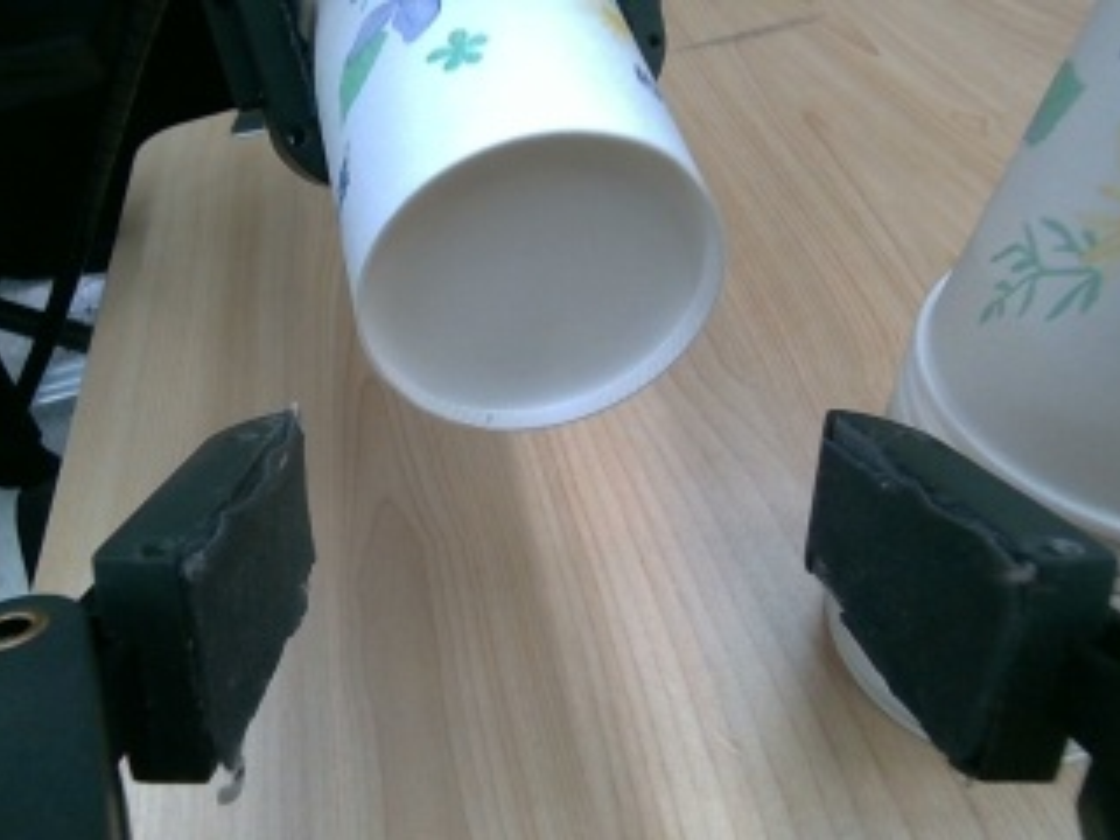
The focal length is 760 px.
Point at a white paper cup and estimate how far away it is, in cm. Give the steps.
Position in the image: (533, 232)
Edge pixels: (344, 229), (695, 165)
Span in the image = √((695 - 344)² + (229 - 165)²) = 357 px
Actual span ≈ 4.7 cm
Distance from the camera = focal length · actual span / span in the image = 760 · 4.7 / 357 = 10.0 cm
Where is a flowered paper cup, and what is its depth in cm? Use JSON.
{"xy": [1076, 358], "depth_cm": 10.0}
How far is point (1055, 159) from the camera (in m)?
0.10
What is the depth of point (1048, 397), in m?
0.11
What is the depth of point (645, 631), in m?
0.21
